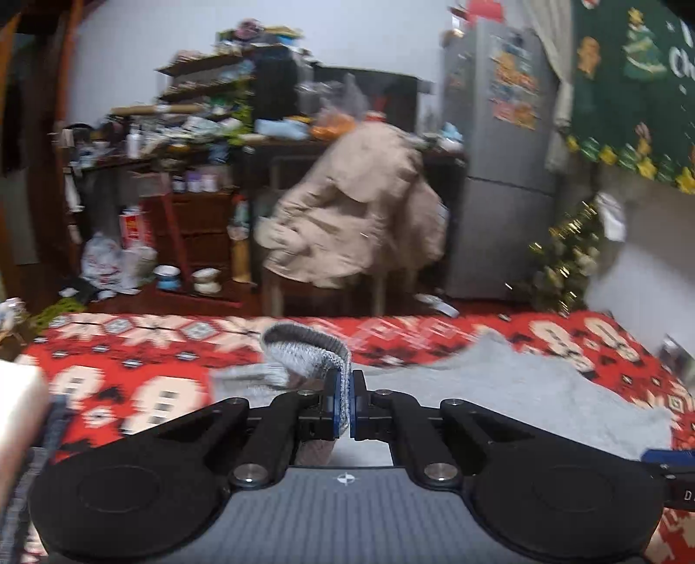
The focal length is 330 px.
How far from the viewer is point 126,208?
68.31 inches

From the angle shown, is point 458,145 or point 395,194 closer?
point 395,194

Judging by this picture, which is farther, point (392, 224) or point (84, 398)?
point (392, 224)

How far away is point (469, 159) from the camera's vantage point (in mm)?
1252

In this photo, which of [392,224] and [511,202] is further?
[511,202]

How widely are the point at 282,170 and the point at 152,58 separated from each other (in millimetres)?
1252

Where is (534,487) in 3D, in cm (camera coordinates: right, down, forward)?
(3.7, 3.6, 4.8)

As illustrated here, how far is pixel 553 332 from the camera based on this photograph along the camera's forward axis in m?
0.418

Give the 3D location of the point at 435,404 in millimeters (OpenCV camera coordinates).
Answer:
(83, 94, 281)

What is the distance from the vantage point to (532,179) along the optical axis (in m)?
1.266

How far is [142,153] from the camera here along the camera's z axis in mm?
1336

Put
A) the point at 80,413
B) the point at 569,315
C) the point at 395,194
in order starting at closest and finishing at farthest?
the point at 80,413 < the point at 569,315 < the point at 395,194

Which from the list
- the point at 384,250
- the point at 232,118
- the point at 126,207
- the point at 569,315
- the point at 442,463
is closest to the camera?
the point at 442,463

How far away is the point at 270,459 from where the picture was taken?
2.48 inches

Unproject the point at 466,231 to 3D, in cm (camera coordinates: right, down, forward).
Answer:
(55.5, -33.1, 140.4)

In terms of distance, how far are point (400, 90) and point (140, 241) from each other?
67.90 inches

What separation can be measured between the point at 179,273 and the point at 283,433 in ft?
5.727

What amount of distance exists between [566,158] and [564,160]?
0.49 inches

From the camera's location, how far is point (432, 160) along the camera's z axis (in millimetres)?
1291

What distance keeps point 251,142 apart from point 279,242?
654 mm

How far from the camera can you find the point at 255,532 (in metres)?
0.042

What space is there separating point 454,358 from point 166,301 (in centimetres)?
153.0

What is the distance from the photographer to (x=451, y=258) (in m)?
1.482
